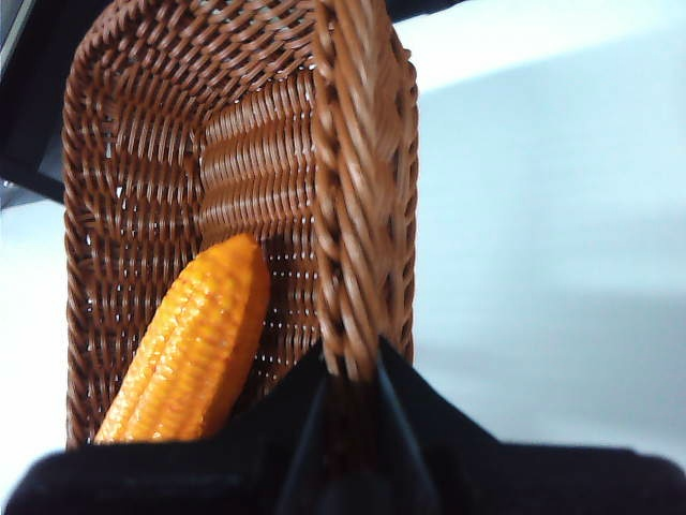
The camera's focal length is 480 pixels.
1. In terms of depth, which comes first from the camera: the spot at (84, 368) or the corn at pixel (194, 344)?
The corn at pixel (194, 344)
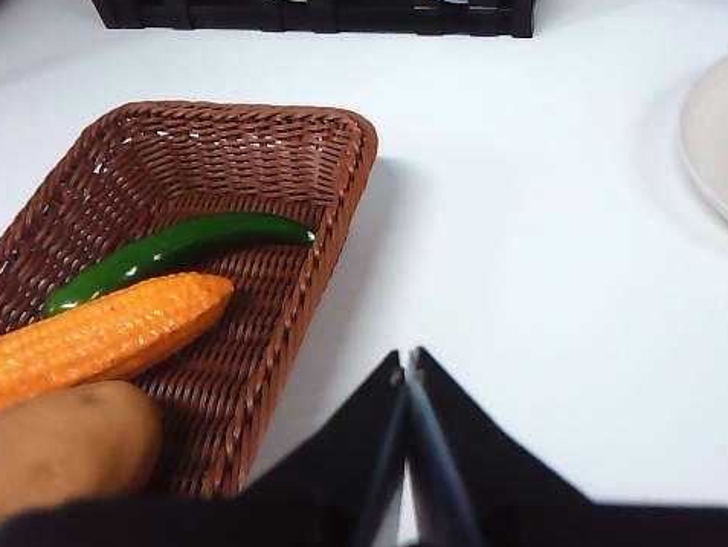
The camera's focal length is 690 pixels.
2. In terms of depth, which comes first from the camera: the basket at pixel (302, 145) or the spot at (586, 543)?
The spot at (586, 543)
